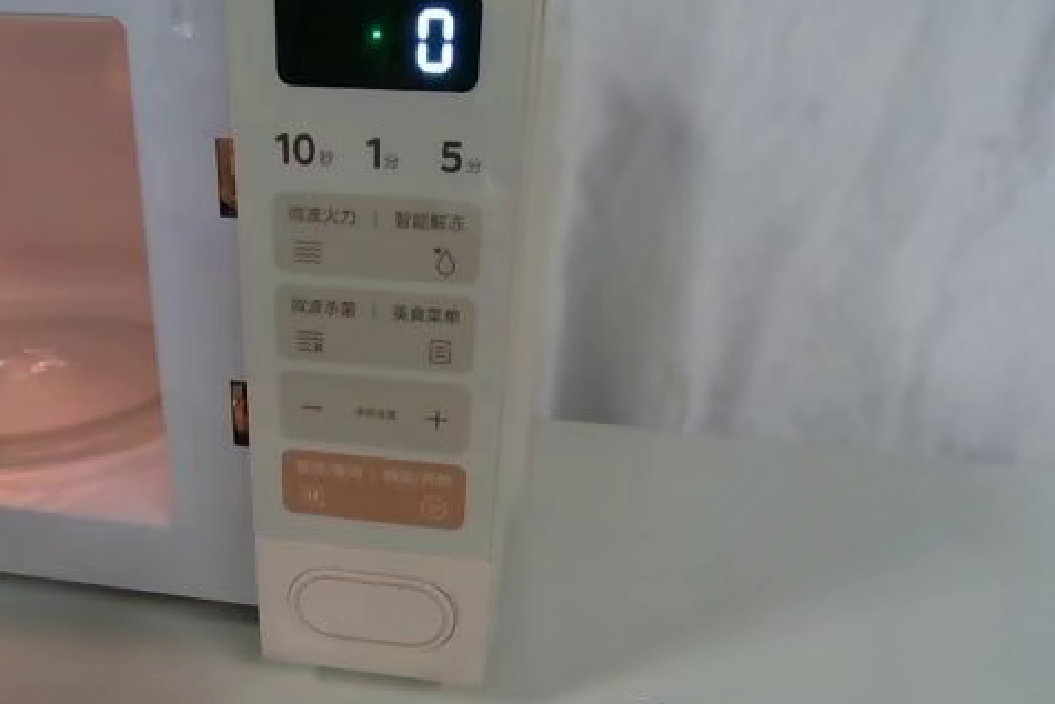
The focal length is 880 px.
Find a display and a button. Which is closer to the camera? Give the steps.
Display: pixel (383, 41), depth: about 22.0 cm
Button: pixel (374, 611), depth: about 29.7 cm
Compare the depths: 22.0 < 29.7
Answer: display
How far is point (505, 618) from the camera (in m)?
0.362
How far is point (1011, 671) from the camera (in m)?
0.343
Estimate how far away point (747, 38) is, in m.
0.523
